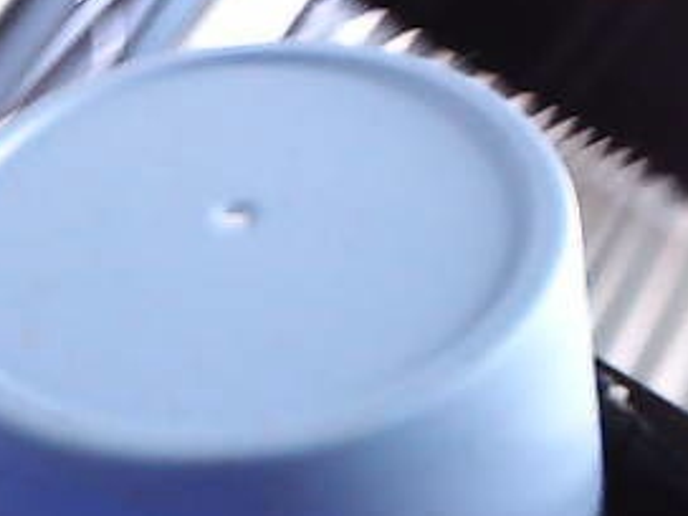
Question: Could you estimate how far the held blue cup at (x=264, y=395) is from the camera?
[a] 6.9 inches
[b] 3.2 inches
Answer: [b]

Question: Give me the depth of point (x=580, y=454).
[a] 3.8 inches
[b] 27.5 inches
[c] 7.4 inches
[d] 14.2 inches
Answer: [a]

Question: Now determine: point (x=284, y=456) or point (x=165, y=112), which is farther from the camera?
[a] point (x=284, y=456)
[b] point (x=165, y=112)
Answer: [b]

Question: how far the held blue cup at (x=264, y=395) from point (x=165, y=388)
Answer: 0.3 inches

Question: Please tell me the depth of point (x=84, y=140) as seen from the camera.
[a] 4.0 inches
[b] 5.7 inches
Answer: [a]

